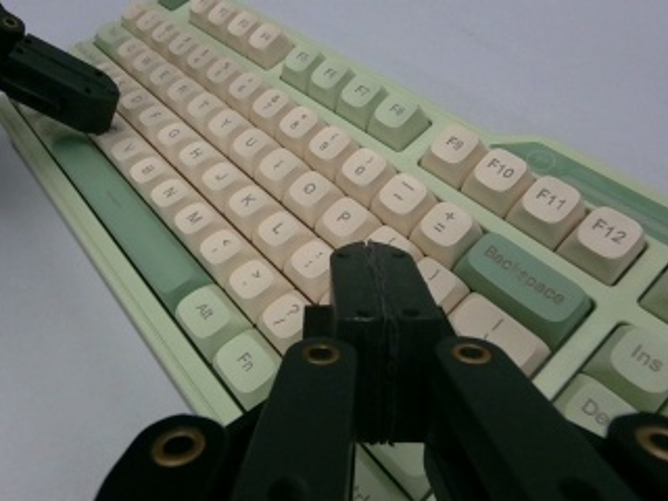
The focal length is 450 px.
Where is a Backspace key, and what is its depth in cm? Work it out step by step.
Position in the image: (522, 282)
Opposite edges: (473, 246), (574, 326)
Apparent span = sqrt((574 - 473)**2 + (326 - 246)**2) = 129 px
Physical span ~ 3.5 cm
Distance = focal length * physical span / apparent span = 450 * 3.5 / 129 = 12.2 cm
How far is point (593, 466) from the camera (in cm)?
4.7
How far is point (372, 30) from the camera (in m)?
0.272
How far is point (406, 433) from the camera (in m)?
0.079
